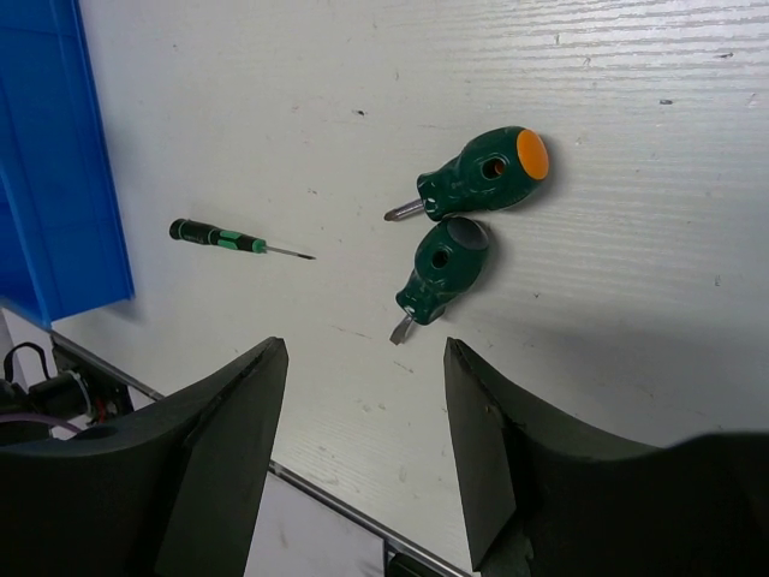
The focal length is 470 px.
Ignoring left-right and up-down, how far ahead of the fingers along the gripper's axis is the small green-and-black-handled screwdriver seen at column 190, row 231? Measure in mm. 192 millimetres along the approach axis.
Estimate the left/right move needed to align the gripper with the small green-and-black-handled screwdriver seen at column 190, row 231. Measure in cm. Should be 14.9 centimetres to the left.
